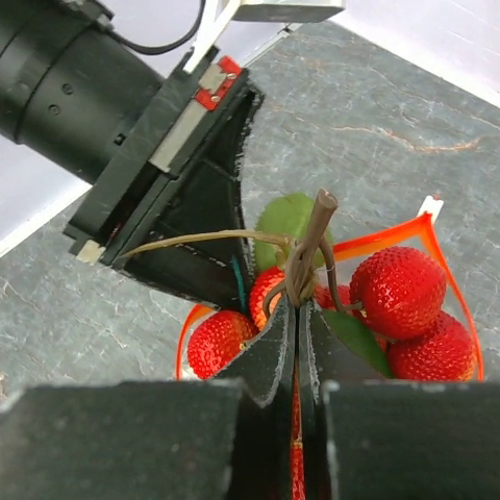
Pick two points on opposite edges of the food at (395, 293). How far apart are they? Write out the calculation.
Actual span ≈ 4.0 cm
Edge pixels: (377, 331), (417, 250)
Span in the image = √((417 - 377)² + (331 - 250)²) = 90 px
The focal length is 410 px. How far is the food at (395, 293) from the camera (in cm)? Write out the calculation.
Depth = focal length × actual span / span in the image = 410 × 4.0 / 90 = 18.2 cm
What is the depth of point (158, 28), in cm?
56.4
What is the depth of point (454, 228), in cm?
43.8
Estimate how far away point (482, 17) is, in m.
0.459
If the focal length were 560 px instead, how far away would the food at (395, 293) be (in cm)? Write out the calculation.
Depth = focal length × actual span / span in the image = 560 × 4.0 / 90 = 24.9 cm
